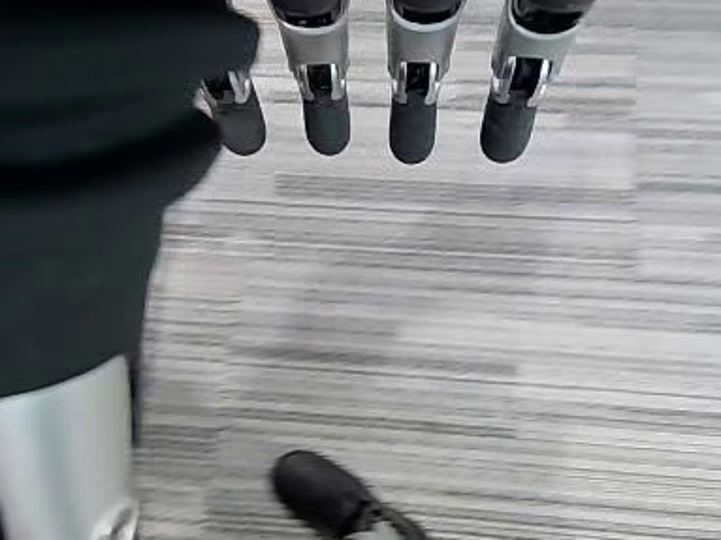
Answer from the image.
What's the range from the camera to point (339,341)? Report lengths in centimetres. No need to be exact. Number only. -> 64
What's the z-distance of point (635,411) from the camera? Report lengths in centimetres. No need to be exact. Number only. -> 60
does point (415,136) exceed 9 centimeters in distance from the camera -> Yes
